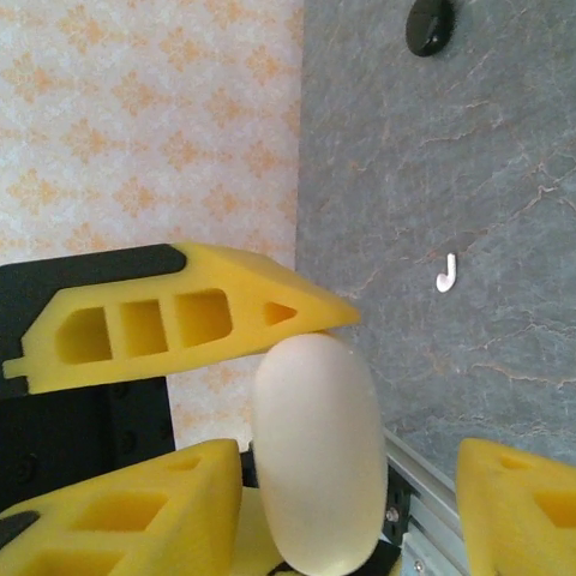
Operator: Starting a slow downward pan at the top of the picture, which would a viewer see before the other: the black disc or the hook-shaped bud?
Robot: the black disc
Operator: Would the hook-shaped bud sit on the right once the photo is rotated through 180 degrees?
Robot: no
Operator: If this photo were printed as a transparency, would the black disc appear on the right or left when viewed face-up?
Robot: right
